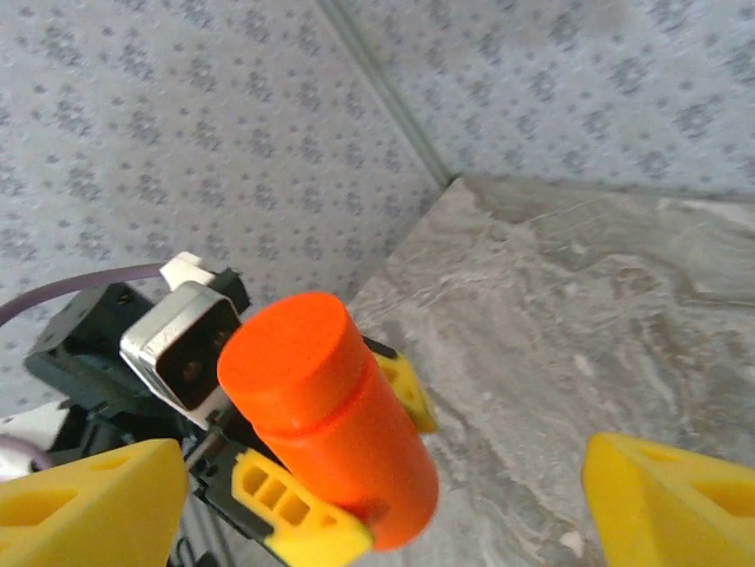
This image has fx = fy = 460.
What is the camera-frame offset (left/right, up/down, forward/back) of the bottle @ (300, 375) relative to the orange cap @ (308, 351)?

0.001 m left, 0.006 m down, 0.007 m back

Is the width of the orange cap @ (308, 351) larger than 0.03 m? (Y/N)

Y

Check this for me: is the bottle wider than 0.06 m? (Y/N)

N

